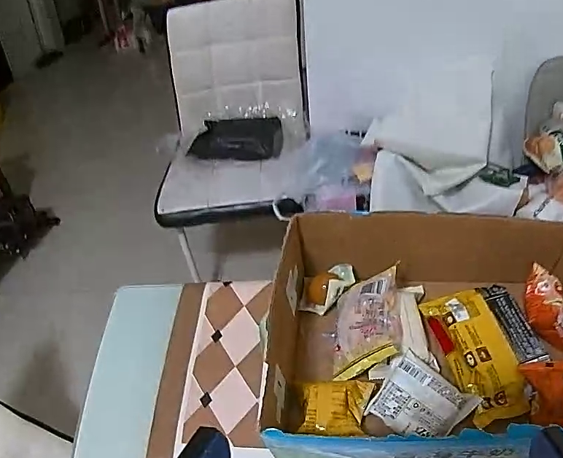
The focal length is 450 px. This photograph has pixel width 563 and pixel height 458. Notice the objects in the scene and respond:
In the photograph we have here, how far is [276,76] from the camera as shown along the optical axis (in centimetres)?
127.8

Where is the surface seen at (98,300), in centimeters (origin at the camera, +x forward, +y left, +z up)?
(150.9, 67.0, -22.8)

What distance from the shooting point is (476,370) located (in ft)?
1.282

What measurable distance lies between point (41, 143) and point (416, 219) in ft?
8.852

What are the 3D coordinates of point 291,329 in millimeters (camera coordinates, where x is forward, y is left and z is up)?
(459, -9, -104)

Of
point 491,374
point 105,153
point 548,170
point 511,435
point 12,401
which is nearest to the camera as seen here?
point 511,435

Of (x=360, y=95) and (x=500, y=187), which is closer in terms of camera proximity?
(x=500, y=187)

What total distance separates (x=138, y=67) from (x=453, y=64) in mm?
2621

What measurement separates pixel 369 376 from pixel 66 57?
432.5 cm

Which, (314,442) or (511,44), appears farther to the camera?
(511,44)

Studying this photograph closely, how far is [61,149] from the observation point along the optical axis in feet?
7.778

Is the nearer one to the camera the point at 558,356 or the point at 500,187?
the point at 558,356

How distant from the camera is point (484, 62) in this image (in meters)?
0.998

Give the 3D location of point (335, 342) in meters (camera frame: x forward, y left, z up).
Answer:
(0.438, -0.054, -0.114)

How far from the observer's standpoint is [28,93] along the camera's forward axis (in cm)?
325.4

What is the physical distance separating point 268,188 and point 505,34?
71.1 cm

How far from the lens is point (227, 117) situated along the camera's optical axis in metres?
1.344

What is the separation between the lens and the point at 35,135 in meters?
2.611

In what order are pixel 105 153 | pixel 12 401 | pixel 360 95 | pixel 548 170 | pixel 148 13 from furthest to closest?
pixel 148 13 > pixel 105 153 > pixel 12 401 > pixel 360 95 > pixel 548 170

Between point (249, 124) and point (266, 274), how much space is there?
19.42 inches

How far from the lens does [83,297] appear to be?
153.2cm

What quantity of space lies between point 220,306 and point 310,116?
789 millimetres

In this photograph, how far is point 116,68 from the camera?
3.134 metres
